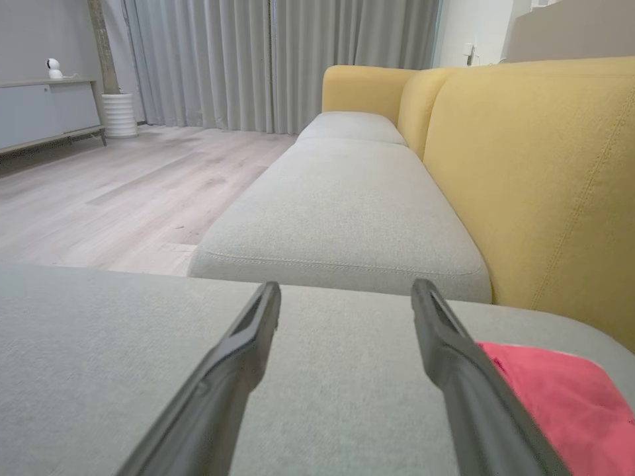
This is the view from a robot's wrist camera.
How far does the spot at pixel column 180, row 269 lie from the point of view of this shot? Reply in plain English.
1.14 m from the camera.
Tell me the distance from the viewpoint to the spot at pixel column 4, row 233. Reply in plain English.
Close to 1.37 m.
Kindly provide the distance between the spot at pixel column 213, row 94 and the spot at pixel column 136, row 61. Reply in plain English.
They're about 0.81 m apart.
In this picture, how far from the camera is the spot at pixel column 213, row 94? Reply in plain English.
Its depth is about 3.59 m.
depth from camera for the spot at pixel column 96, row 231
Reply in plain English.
Somewhere near 1.40 m.
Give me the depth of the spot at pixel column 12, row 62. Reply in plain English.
Estimated at 2.33 m.
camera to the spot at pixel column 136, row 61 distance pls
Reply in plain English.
3.53 m or so.
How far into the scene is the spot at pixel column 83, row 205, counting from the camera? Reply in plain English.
The camera is 1.65 m from the spot at pixel column 83, row 205.
